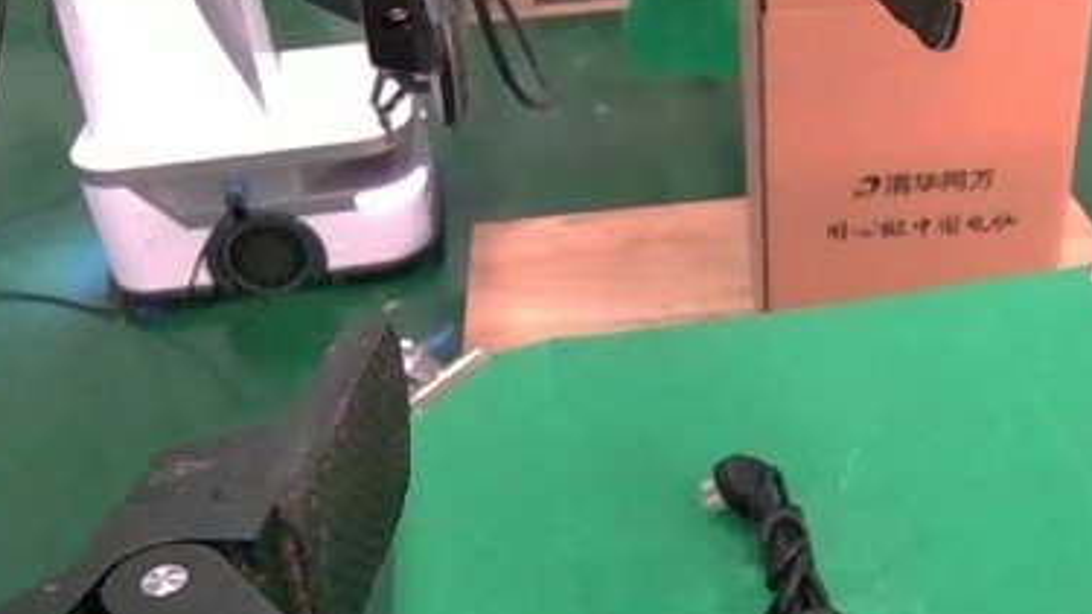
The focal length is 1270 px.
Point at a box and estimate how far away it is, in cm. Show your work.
Position in the image: (907, 138)
Opposite edges: (747, 66), (1087, 52)
Span in the image = √((1087 - 747)² + (66 - 52)²) = 340 px
Physical span ≈ 40.0 cm
Distance = focal length × physical span / span in the image = 1270 × 40.0 / 340 = 149.4 cm
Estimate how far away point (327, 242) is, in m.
2.220
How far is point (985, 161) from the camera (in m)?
1.571
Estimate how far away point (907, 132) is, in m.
1.534
